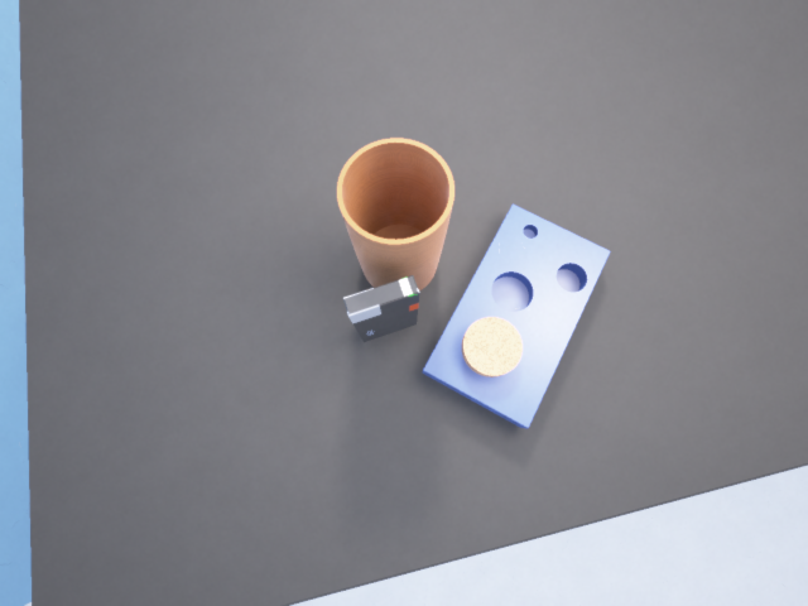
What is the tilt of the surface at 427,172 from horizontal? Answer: 90 deg.
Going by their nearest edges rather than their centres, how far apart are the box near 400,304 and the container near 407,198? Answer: 1 centimeter.
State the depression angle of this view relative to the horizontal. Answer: 75 deg.
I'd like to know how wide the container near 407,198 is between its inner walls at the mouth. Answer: 6 centimeters.
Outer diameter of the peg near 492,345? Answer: 4 centimeters.
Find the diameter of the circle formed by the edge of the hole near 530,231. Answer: 1 centimeter.
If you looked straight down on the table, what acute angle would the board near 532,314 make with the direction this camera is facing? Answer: 31 deg.
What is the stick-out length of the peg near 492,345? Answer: 1 centimeter.
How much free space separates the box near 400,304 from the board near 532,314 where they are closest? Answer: 2 centimeters.
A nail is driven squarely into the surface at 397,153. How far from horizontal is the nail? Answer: 0 deg.
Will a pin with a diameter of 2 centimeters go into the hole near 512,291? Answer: Yes.
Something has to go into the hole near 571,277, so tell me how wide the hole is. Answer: 2 centimeters.
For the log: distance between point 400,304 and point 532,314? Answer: 11 centimeters.
